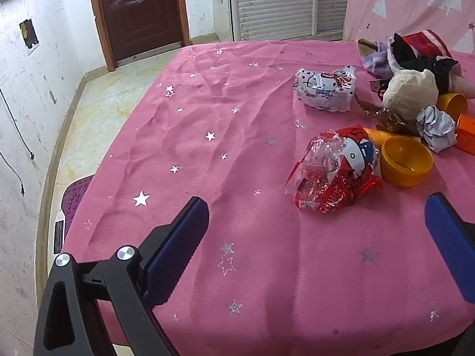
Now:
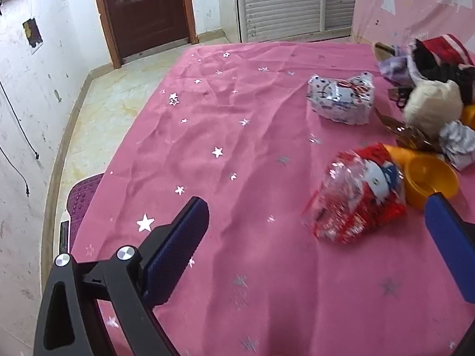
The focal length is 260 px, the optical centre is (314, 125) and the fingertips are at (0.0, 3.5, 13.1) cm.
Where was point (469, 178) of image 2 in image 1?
[446, 160]
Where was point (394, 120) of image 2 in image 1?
[373, 106]
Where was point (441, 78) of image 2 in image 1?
[418, 68]
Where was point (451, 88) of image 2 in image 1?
[426, 76]
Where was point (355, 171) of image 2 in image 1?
[334, 147]
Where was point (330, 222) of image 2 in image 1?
[311, 192]
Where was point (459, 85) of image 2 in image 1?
[435, 74]
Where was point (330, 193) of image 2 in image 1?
[311, 166]
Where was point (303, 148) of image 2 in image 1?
[289, 132]
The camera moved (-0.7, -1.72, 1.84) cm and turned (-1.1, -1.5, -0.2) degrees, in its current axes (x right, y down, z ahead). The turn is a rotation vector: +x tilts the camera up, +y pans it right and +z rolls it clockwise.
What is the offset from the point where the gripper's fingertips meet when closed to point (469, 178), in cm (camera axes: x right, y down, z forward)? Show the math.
Same point in image 1: (446, 160)
Lens distortion: too large to triangulate
Depth by eye ≈ 19.0 cm
Right of the camera ≈ 13.2 cm
Down from the camera ≈ 4.5 cm
From the fingertips = (right, down, depth) - fingertips = (13.2, 4.5, 19.0) - (0.0, 3.5, 13.1) = (13.2, 1.0, 5.9) cm
Between the fingers? no
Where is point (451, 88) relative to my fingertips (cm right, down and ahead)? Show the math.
Same point in image 1: (426, 76)
Lens distortion: large, but it has little effect on this depth
Corrected for the turn = (426, 76) rotated by (1.1, 1.5, 0.2) degrees = (435, 71)
Shift in y = 71 - 88 = -17 px
Pixels from centre = 71 - 125 = -54 px
Depth = (focal length * move down - pixels from centre * move ahead) / shift = (260 * (-1.72) - (-54) * 1.84) / (-17) = (-447.2 - (-99.36)) / (-17) = -347.84 / (-17) = 20.5 cm
Right of the camera ≈ 12.0 cm
Down from the camera ≈ -3.3 cm
From the fingertips = (right, down, depth) - fingertips = (12.0, -3.3, 20.5) - (0.0, 3.5, 13.1) = (12.0, -6.8, 7.4) cm
Between the fingers? no
